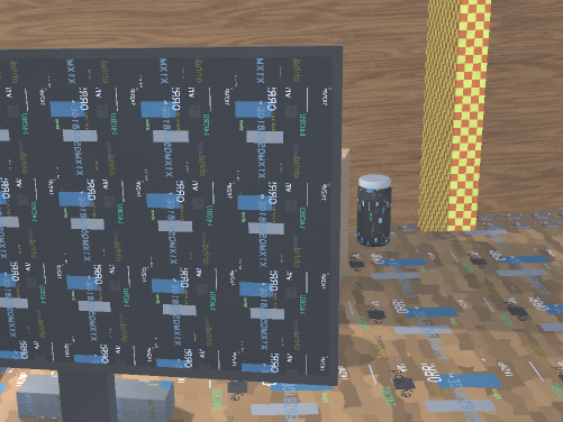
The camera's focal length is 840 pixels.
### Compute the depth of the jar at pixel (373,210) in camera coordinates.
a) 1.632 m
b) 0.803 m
a) 1.632 m

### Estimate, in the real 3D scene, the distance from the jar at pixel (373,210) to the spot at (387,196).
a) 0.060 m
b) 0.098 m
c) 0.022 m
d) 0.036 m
d) 0.036 m

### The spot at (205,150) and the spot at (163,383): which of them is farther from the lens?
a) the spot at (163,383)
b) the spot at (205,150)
a) the spot at (163,383)

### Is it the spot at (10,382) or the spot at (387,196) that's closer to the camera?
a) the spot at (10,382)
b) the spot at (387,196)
a) the spot at (10,382)

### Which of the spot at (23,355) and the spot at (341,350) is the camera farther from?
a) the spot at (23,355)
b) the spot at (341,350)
b) the spot at (341,350)

